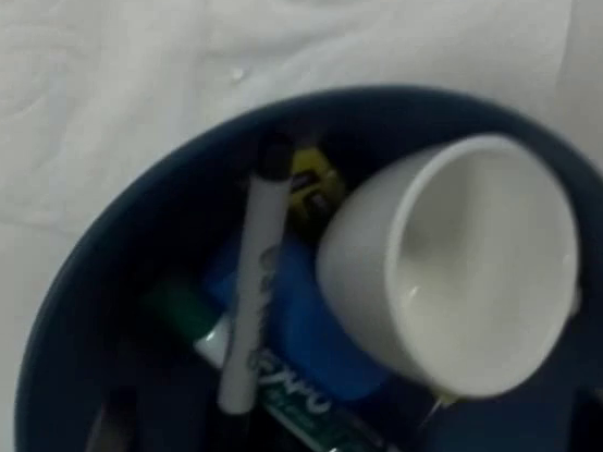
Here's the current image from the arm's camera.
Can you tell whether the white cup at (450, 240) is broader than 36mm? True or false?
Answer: True
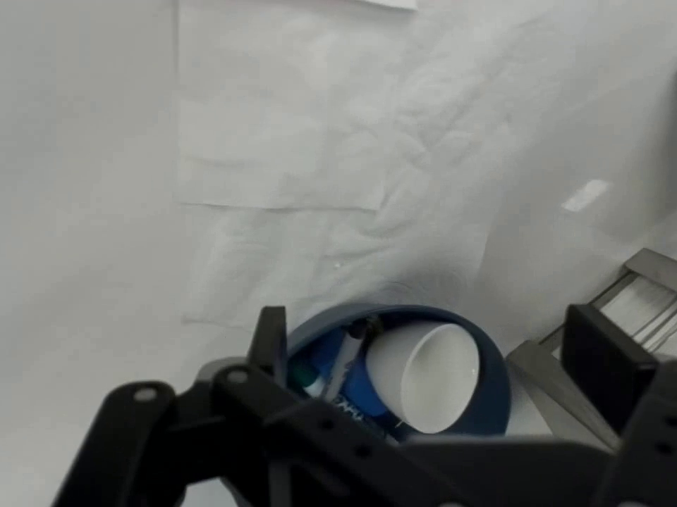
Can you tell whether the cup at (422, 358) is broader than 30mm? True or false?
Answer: True
